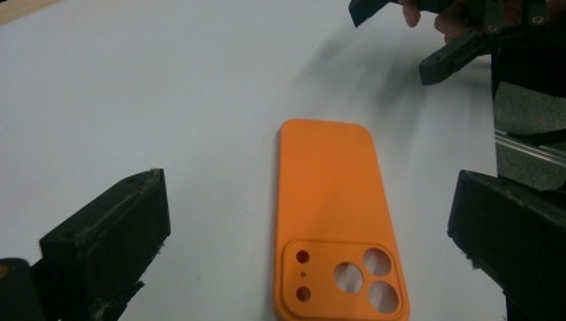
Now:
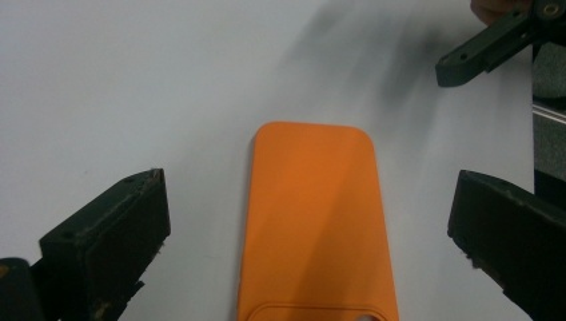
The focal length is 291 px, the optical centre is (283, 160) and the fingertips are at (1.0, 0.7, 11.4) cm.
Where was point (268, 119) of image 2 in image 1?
[290, 116]
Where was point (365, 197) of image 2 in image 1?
[368, 174]
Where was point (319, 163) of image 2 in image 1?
[332, 149]
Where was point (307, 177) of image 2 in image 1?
[323, 159]
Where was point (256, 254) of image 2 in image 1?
[288, 213]
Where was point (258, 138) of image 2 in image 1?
[283, 131]
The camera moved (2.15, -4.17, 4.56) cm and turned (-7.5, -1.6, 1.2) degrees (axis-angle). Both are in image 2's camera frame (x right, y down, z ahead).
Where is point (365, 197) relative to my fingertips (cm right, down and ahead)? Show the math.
Same point in image 1: (368, 174)
Lens distortion: small
Without the rotation = (368, 174) rotated by (7.5, 1.6, -1.2) degrees = (377, 134)
Disparity in y = 134 - 197 = -63 px
Pixels from centre = 134 - 160 = -26 px
Depth = (focal length × move down - pixels from centre × move ahead) / disparity = (291 × (-4.17) - (-26) × 4.56) / (-63) = (-1213.47 - (-118.56)) / (-63) = -1094.91 / (-63) = 17.4 cm
Right of the camera = (x - centre x) × depth / focal length = (365 - 283) × 17.4 / 291 = 4.9 cm
Down from the camera = (y - centre y) × depth / focal length = (197 - 160) × 17.4 / 291 = 2.2 cm
From the fingertips = (right, down, depth) - fingertips = (4.9, 2.2, 17.4) - (1.0, 0.7, 11.4) = (3.9, 1.5, 6.0) cm
Would closing now pinch that exact spot? no
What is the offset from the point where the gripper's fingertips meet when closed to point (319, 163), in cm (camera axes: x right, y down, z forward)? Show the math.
Same point in image 1: (332, 149)
Lens distortion: small
Without the rotation = (332, 149) rotated by (7.5, 1.6, -1.2) degrees = (341, 109)
Disparity in y = 109 - 163 = -54 px
Pixels from centre = 109 - 160 = -51 px
Depth = (focal length × move down - pixels from centre × move ahead) / disparity = (291 × (-4.17) - (-51) × 4.56) / (-54) = (-1213.47 - (-232.56)) / (-54) = -980.91 / (-54) = 18.2 cm
Right of the camera = (x - centre x) × depth / focal length = (319 - 283) × 18.2 / 291 = 2.3 cm
Down from the camera = (y - centre y) × depth / focal length = (163 - 160) × 18.2 / 291 = 0.2 cm
From the fingertips = (right, down, depth) - fingertips = (2.3, 0.2, 18.2) - (1.0, 0.7, 11.4) = (1.3, -0.5, 6.8) cm
Would closing now pinch that exact spot? no
